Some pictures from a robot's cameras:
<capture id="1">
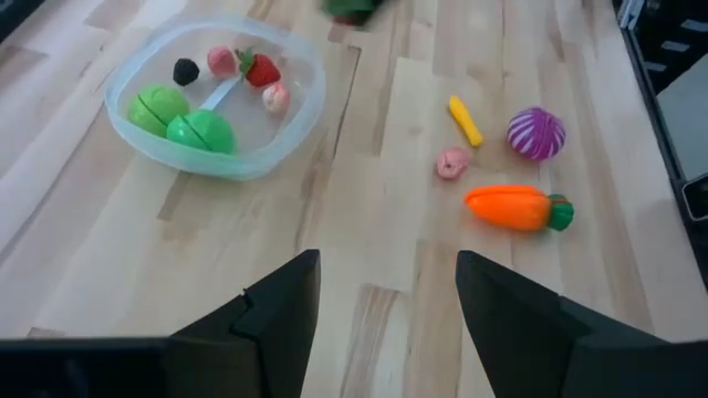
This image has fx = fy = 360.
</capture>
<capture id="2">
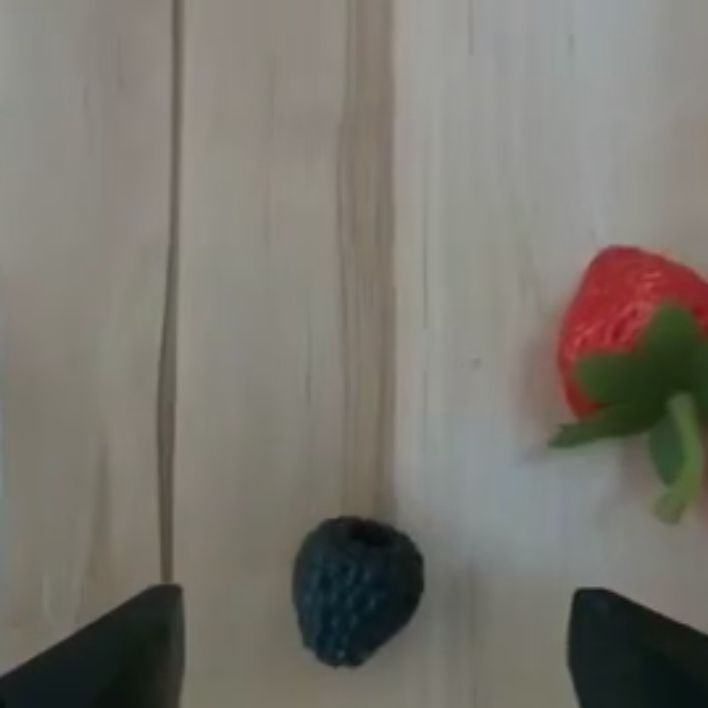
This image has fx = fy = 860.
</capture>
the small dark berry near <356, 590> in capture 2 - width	2.2 centimetres.
